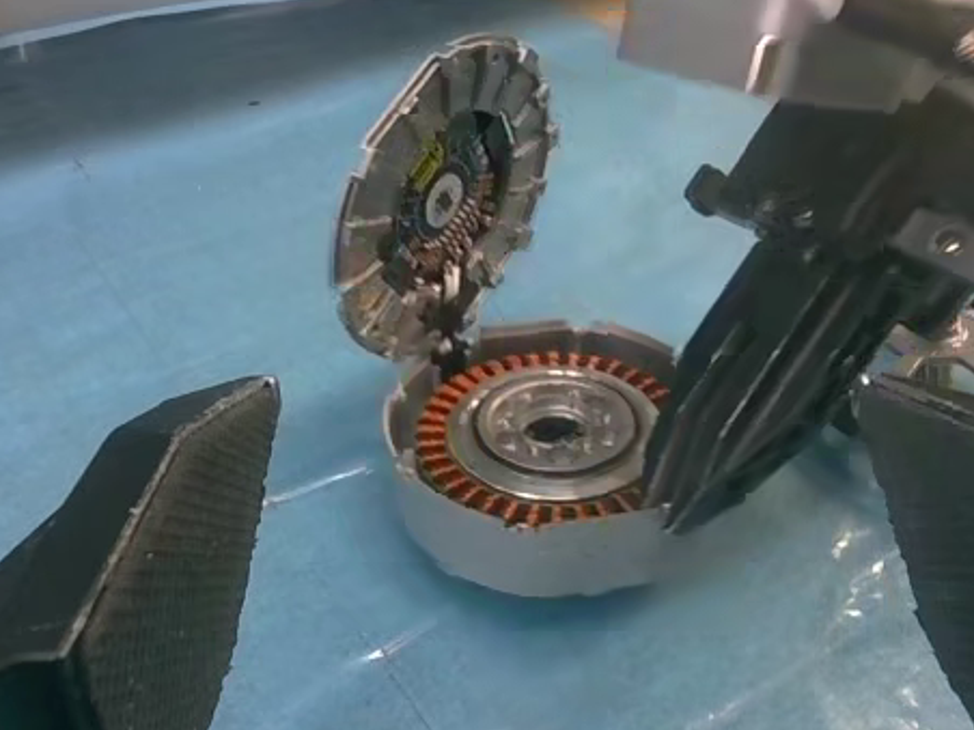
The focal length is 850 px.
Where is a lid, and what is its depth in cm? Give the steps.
Position in the image: (442, 192)
Endpoints: (398, 355), (488, 36)
Apparent size = √((488 − 398)² + (355 − 36)²) = 331 px
True size ≈ 8.5 cm
Distance = focal length × true size / apparent size = 850 × 8.5 / 331 = 21.8 cm
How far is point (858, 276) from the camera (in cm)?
17.6
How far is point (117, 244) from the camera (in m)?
0.362
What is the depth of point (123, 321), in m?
0.317
